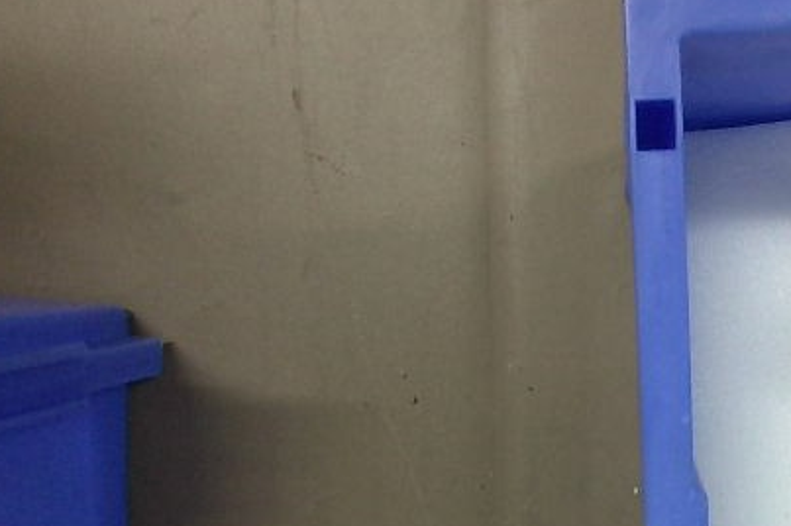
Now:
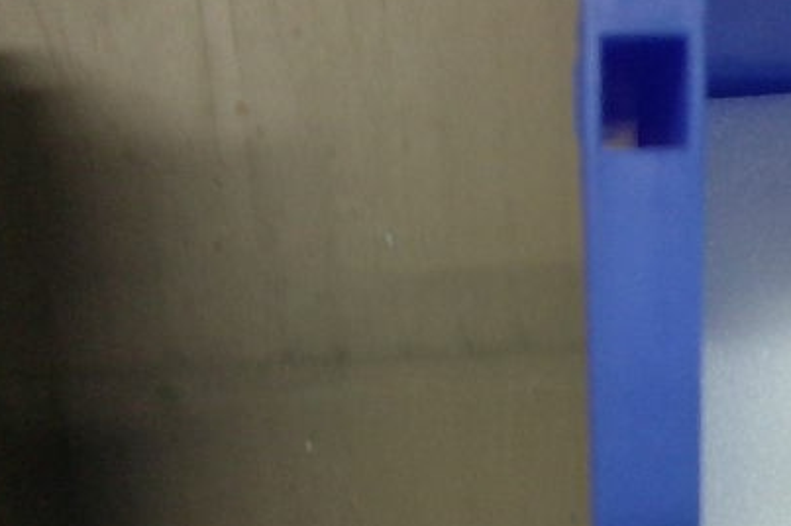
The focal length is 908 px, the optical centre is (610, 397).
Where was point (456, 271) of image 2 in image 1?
out of view
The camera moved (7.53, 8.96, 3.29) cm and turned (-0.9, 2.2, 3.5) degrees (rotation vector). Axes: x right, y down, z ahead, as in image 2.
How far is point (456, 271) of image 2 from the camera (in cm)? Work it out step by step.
Match in image 1: out of view, so can't triangulate
Estimated depth: about 31.0 cm
